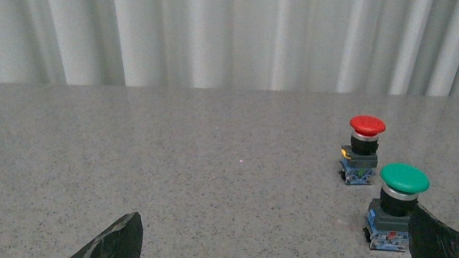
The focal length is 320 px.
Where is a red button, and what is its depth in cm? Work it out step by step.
Pixel: (367, 126)
Edges: (350, 125), (384, 125)
Size in the image = 384 − 350 = 34 px
Real size ≈ 3.6 cm
Depth = focal length × real size / size in the image = 320 × 3.6 / 34 = 33.9 cm
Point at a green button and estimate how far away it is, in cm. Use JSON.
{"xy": [403, 177], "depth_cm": 26.1}
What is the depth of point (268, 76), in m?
0.673
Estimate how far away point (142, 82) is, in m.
0.679
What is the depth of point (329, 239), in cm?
30.2
